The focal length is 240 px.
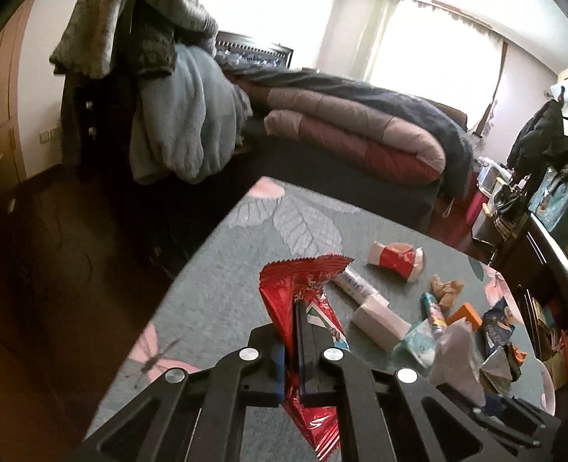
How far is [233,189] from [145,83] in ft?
1.615

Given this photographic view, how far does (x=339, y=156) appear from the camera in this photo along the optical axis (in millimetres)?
616

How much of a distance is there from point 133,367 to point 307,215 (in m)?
0.291

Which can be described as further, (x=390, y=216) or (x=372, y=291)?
(x=390, y=216)

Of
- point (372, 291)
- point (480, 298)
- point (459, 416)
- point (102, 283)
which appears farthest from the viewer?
point (102, 283)

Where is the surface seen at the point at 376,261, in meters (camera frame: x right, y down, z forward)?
(0.115, 0.038, 0.279)

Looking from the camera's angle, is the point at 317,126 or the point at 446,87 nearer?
the point at 317,126

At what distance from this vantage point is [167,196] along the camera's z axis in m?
0.642

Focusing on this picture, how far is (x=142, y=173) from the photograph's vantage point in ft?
1.519

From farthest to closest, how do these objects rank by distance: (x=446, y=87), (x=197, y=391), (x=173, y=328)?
(x=446, y=87)
(x=173, y=328)
(x=197, y=391)

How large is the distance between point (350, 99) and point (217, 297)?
622 millimetres

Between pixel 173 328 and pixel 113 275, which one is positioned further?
pixel 113 275

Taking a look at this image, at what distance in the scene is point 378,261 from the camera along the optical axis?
0.275m

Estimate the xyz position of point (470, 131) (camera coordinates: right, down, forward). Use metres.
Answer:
(2.220, -1.243, 2.029)

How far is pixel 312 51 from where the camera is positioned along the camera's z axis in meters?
2.623

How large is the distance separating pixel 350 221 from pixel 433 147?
12.82 inches

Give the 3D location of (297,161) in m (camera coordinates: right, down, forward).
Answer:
(0.039, -0.210, 0.704)

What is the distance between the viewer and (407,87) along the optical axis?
229.7 cm

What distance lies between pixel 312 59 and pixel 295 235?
3.448 meters

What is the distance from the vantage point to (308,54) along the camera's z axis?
2.603 m

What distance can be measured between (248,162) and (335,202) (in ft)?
1.572

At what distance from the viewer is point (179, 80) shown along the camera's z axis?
16.02 inches

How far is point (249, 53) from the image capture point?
1.739m
